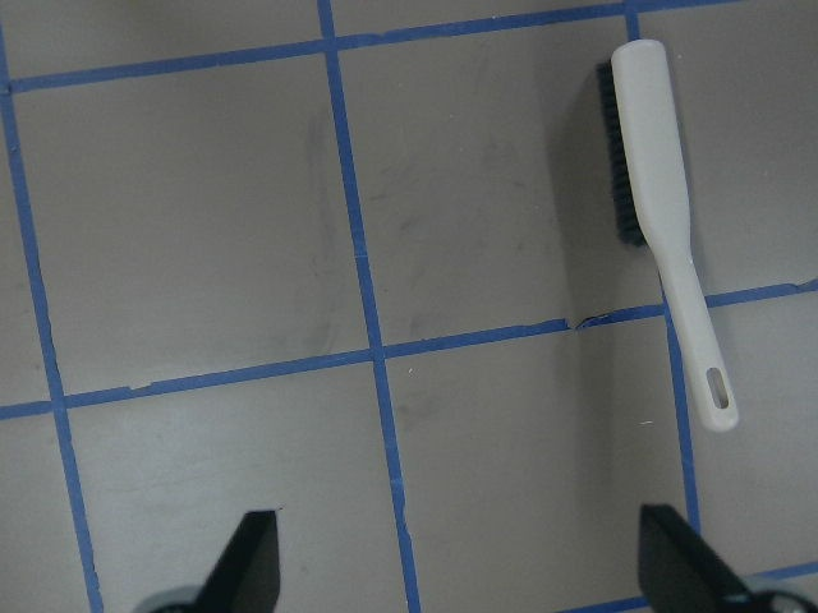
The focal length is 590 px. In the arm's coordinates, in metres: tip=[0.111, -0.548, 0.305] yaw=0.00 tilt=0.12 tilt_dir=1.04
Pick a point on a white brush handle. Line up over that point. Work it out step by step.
White brush handle: at (652, 143)
Going straight down, the gripper lands at: (406, 382)
Offset right in the image ≈ 0.176 m
Offset up in the image ≈ 0.175 m
Image right, in the arm's axes = (cos(yaw), sin(yaw)) = (cos(0.00), sin(0.00)) = (1.000, 0.000)
Image up, in the arm's axes = (-sin(yaw), cos(yaw)) = (0.000, 1.000)
Move = offset right × image right + offset up × image up = 0.176 × (1.000, 0.000) + 0.175 × (0.000, 1.000) = (0.176, 0.175) m
Target = tip + move = (0.111, -0.548) + (0.176, 0.175) = (0.287, -0.373) m
Distance to move = √(0.176² + 0.175²) = 0.248 m
Lined up before the move (within 0.02 m)? 0.248 ≥ 0.02, so no
